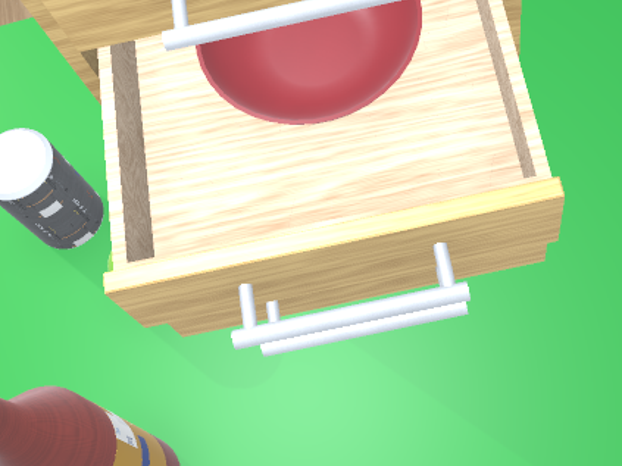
| deeper of the bottle at (62, 452) and the can at (38, 188) | The can |
| the spot at pixel (175, 255) depth | 55 cm |
| the spot at pixel (19, 202) range from camera | 82 cm |
| farther target (the spot at pixel (191, 56), the spot at pixel (2, 175)) | The spot at pixel (2, 175) |
| the spot at pixel (43, 162) distance from viewpoint | 81 cm |
| the spot at pixel (102, 432) depth value | 66 cm |
